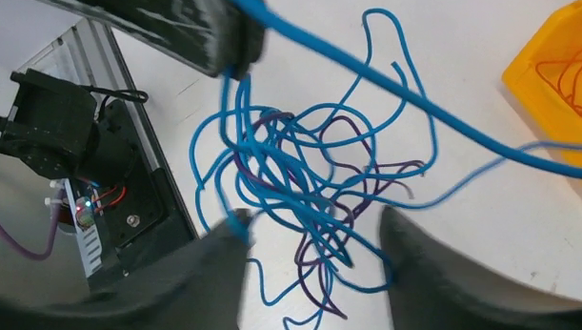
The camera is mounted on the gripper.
**Question:** Tell me how far into the scene the point at (467,278) sits, measured from the camera. Measure in centimetres.
**Answer:** 7.9 cm

**Question:** Tell me the distance from the camera to the point at (259,52). Measure in centimetres.
**Answer:** 8.6 cm

**Question:** Has the point at (169,214) got more than 30 cm of space between it and the camera?
**Answer:** yes

**Question:** Report the depth value at the point at (50,246). Measure in centimetres.
**Answer:** 49.6 cm

**Question:** Let me know the depth of the point at (37,273). Measure in centimetres.
**Answer:** 49.9 cm

